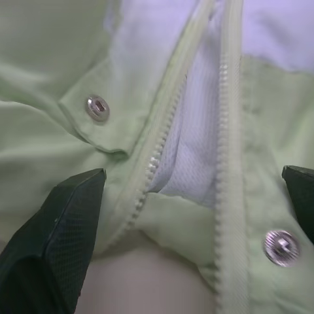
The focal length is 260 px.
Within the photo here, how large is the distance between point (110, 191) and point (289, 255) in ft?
0.21

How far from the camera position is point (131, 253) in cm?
10.2

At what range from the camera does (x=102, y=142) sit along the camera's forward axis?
0.10m

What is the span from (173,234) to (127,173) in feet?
0.10

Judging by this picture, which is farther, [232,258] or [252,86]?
[252,86]

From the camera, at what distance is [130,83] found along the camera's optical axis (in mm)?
117

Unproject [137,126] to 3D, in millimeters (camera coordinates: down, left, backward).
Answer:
(-13, 8, -108)

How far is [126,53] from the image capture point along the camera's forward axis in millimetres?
124

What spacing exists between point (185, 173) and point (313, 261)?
5.0cm

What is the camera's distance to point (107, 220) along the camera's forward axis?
0.311ft

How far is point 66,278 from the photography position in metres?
0.07

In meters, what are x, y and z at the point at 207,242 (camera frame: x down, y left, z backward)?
(0.030, -0.018, -0.088)

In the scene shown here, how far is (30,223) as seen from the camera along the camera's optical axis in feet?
0.21

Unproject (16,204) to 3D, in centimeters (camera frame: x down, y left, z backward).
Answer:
(1.6, 4.6, -8.5)

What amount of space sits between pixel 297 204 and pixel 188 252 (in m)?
0.04

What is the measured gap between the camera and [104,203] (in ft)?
0.32

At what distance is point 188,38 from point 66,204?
0.10 meters

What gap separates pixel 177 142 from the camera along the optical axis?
105 mm

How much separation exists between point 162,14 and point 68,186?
109mm

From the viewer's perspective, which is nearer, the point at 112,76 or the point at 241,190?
the point at 241,190
